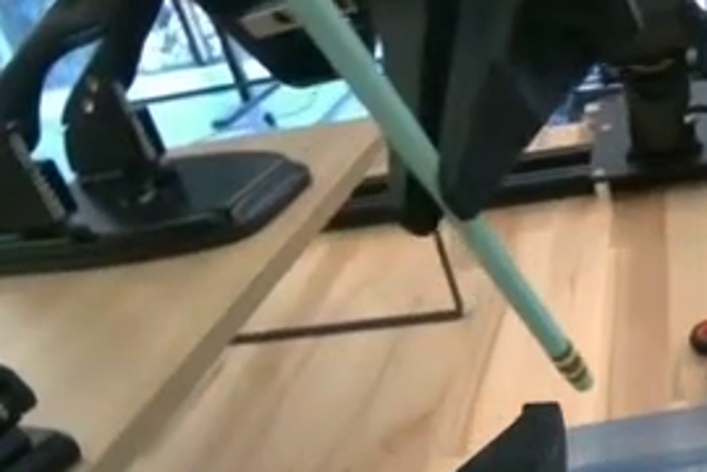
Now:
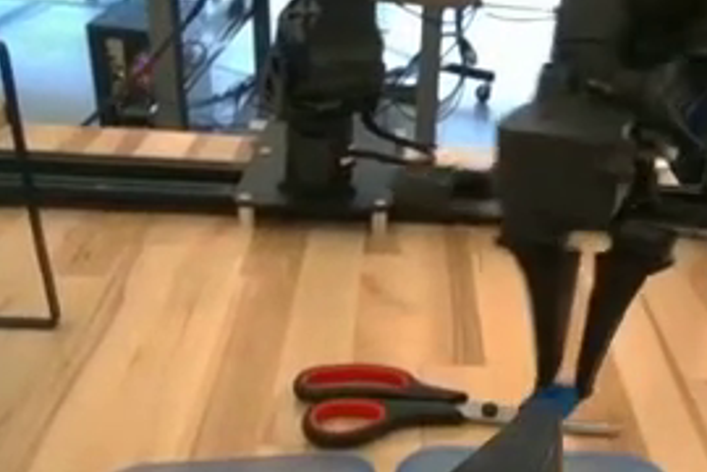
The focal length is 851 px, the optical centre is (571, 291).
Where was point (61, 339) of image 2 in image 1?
[469, 326]
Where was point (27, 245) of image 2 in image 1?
[428, 248]
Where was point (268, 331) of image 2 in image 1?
[650, 294]
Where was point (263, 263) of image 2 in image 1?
[629, 231]
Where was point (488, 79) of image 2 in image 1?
out of view
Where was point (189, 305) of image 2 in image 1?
[571, 281]
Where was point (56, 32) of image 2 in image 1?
hidden
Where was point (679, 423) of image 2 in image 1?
out of view
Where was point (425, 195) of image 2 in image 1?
out of view
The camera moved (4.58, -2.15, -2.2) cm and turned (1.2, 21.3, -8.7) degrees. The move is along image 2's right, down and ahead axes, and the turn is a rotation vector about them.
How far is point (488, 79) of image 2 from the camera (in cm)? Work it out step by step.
Match in image 1: out of view, so can't triangulate
Depth ≈ 350.2 cm
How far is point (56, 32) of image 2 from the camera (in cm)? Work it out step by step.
Match in image 1: hidden, so can't triangulate
Depth ≈ 340.3 cm
